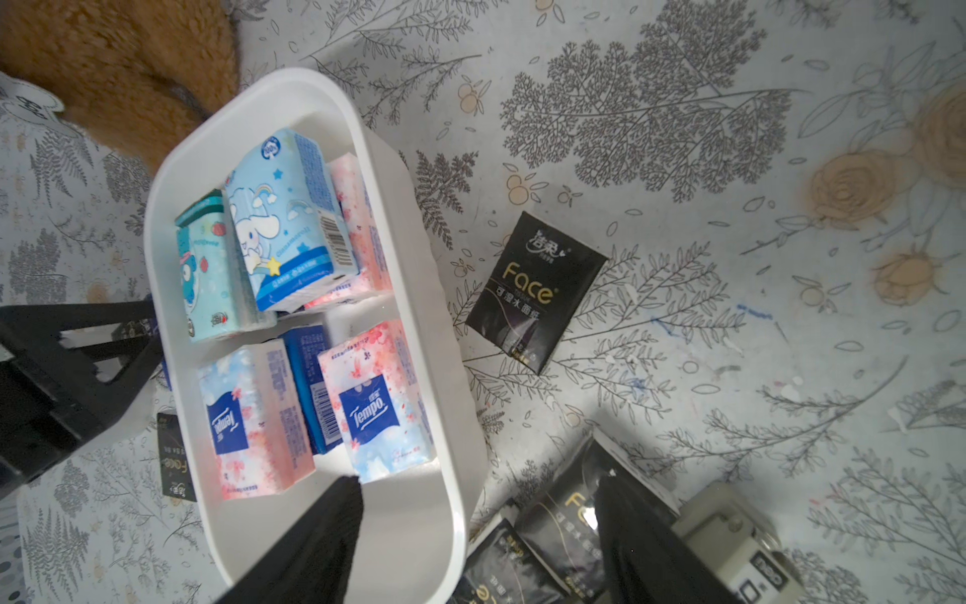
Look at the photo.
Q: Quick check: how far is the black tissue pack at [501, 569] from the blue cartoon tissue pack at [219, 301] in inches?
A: 7.8
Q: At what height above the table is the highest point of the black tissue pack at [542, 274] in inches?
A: 0.9
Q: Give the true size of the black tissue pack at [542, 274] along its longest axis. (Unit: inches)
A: 2.4
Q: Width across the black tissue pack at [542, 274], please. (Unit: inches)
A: 1.7
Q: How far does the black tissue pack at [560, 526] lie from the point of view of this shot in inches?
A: 6.4
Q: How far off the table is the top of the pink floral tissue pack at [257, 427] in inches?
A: 2.5
